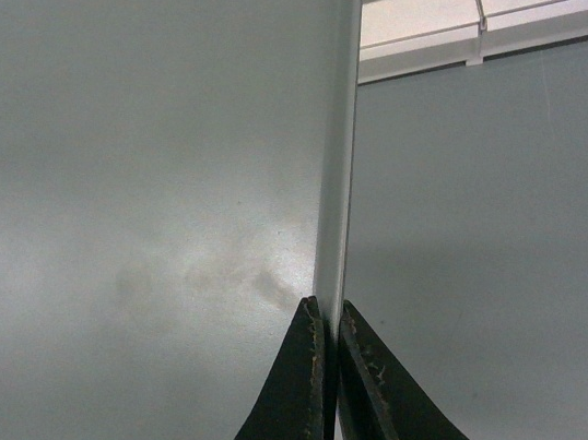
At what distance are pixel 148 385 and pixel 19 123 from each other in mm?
103

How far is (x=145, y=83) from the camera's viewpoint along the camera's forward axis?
0.141 m

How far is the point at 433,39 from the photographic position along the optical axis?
3.498ft

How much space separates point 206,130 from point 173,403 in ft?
0.247

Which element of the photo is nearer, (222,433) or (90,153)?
(222,433)

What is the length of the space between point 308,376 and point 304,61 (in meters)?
0.093

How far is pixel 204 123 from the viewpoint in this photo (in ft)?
0.428

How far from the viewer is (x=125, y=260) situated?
0.123 m

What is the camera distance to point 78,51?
154 mm

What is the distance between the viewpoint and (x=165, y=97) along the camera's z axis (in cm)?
13.7

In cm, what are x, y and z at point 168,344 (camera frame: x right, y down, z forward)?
(-3.2, 3.2, 11.3)

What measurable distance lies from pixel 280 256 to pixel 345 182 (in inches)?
0.98

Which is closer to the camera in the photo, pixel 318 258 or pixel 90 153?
pixel 318 258

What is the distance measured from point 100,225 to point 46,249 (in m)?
0.019

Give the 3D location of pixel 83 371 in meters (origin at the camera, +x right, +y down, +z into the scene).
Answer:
(-0.056, 0.041, 0.116)

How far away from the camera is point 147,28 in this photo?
14.9 cm

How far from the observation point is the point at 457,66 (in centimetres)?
113.7

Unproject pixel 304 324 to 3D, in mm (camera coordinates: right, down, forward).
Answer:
(2, 20, 86)

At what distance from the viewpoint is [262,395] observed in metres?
0.070

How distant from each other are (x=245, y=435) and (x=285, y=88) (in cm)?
9.5
